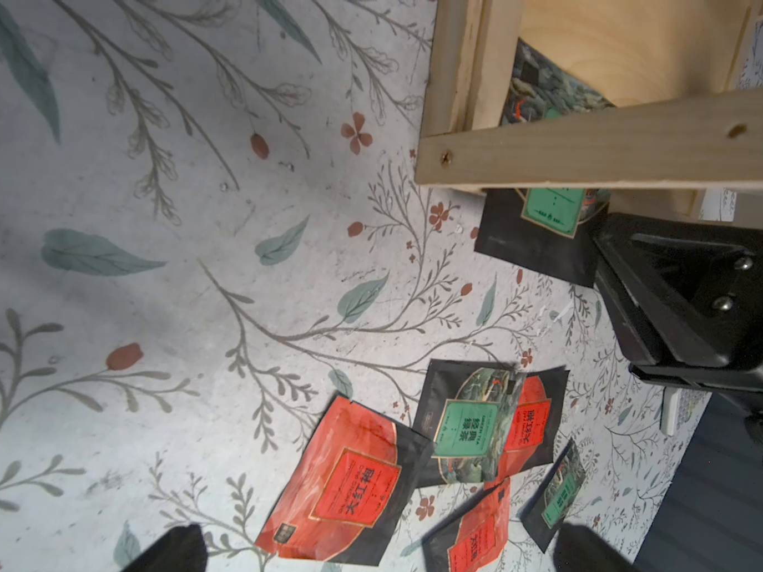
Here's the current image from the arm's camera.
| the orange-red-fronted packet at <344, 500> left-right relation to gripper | left |
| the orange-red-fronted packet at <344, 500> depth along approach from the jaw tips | 0.08 m |
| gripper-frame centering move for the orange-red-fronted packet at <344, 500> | left: 0.02 m, down: 0.08 m |
